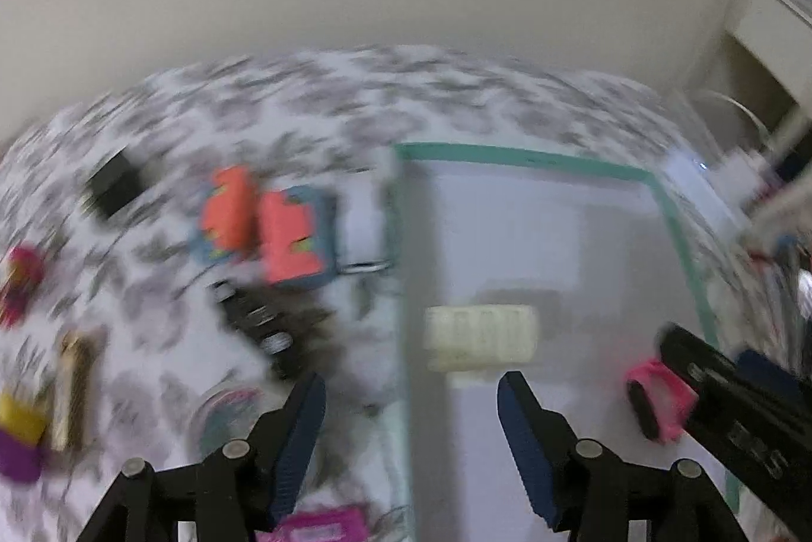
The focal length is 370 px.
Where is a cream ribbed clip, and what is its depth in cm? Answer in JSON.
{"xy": [479, 338], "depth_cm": 16.4}
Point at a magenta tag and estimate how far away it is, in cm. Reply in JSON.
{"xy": [316, 529], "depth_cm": 15.2}
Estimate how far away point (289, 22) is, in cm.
32.8
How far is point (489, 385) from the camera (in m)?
0.201
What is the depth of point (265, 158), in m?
0.265
